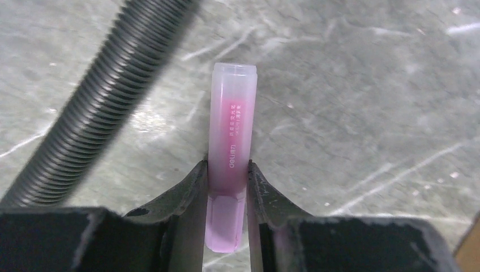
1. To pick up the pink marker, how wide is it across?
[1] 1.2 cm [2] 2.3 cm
2
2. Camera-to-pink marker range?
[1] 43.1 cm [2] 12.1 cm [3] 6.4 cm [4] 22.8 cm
2
